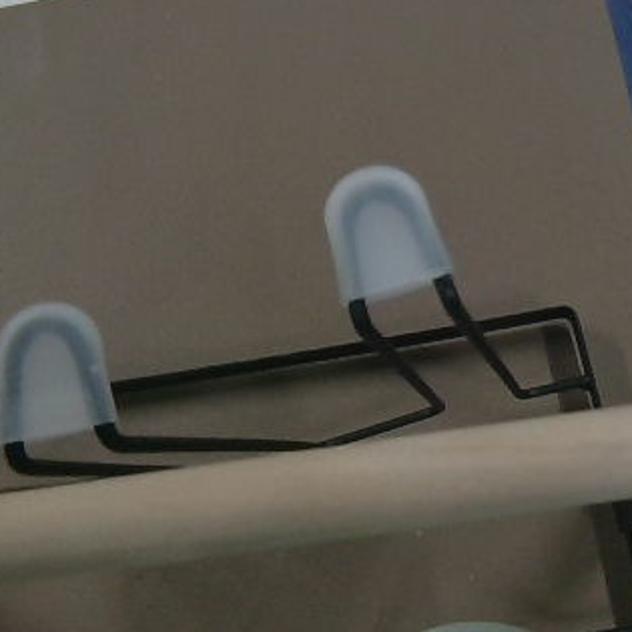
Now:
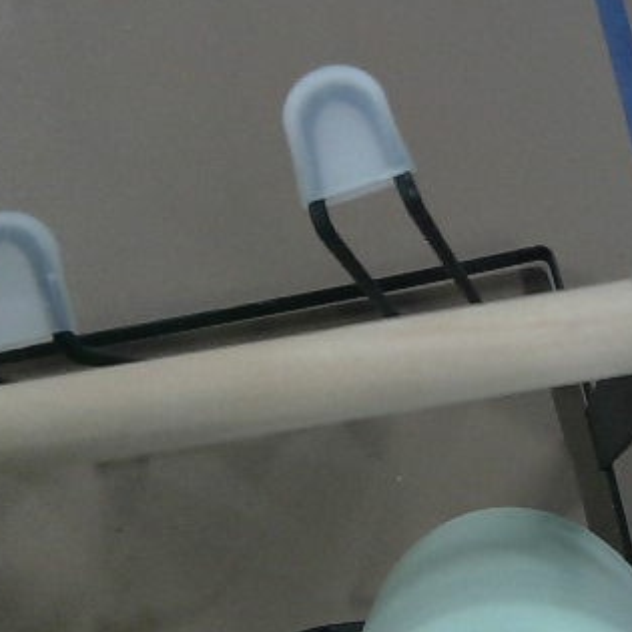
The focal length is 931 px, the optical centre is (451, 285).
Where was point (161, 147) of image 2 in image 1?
[188, 197]
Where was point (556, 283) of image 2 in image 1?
[580, 348]
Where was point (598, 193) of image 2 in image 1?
[621, 253]
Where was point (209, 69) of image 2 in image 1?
[237, 119]
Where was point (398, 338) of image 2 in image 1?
[439, 453]
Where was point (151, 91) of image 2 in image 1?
[179, 140]
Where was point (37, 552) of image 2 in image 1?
[57, 601]
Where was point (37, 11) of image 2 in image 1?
[68, 57]
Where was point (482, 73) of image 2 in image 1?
[507, 130]
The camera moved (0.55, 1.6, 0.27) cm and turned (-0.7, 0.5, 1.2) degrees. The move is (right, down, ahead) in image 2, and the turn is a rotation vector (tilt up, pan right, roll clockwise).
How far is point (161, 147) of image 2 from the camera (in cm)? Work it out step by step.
Same point in image 1: (188, 197)
Lens distortion: small
Without the rotation = (188, 197) rotated by (0.7, -0.5, -1.2) degrees = (177, 191)
Parallax in y = 191 − 147 = 44 px
Pixels from centre = 191 − 285 = -94 px
Depth = (focal length × move down − pixels from centre × move ahead) ÷ parallax = (931 × 1.6 − (-94) × 0.27) ÷ 44 = (1489.6 − (-25.38)) ÷ 44 = 1514.98 ÷ 44 = 34.4 cm
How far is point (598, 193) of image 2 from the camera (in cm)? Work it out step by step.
Same point in image 1: (621, 253)
Lens distortion: small
Without the rotation = (621, 253) rotated by (0.7, -0.5, -1.2) degrees = (612, 238)
Parallax in y = 238 − 193 = 45 px
Pixels from centre = 238 − 285 = -47 px
Depth = (focal length × move down − pixels from centre × move ahead) ÷ parallax = (931 × 1.6 − (-47) × 0.27) ÷ 45 = (1489.6 − (-12.69)) ÷ 45 = 1502.29 ÷ 45 = 33.4 cm
